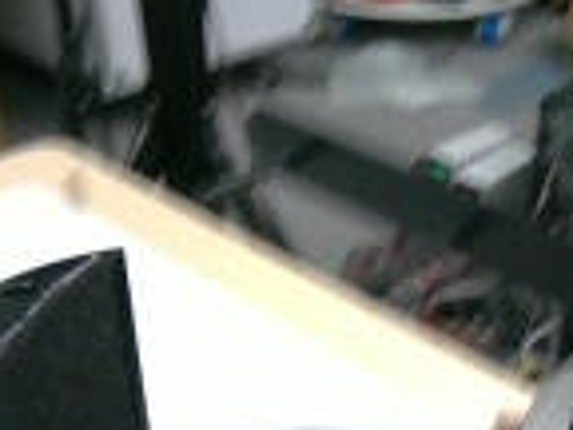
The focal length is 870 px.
Report the depth value at the point at (328, 157).
Answer:
Approximately 26.7 centimeters.
what depth is the point at (483, 396) at
Answer:
Approximately 46.0 centimeters.
If you stretched a string from the point at (563, 428) straight to the point at (391, 424), how long would it be?
Answer:
Approximately 24.0 centimeters.
What is the distance between the camera and the point at (53, 93)?
Answer:
Approximately 252.3 centimeters.
Judge whether the point at (391, 424) lies more than 30 centimeters away from the camera. True or false?
Answer:
True.
Distance, the point at (105, 228) to the point at (53, 93)?
Answer:
Approximately 200.3 centimeters.
